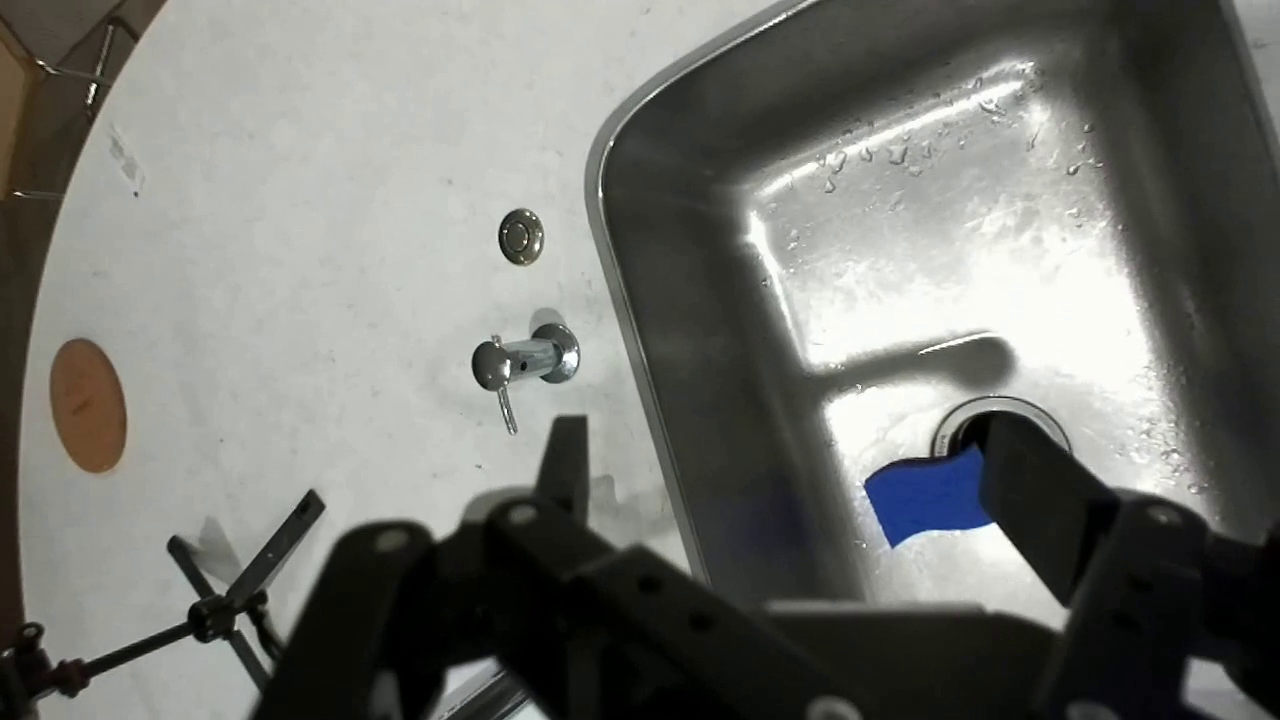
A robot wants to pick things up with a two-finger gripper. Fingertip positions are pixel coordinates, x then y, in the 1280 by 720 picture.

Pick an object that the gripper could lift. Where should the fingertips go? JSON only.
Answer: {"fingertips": [[506, 326], [519, 398]]}

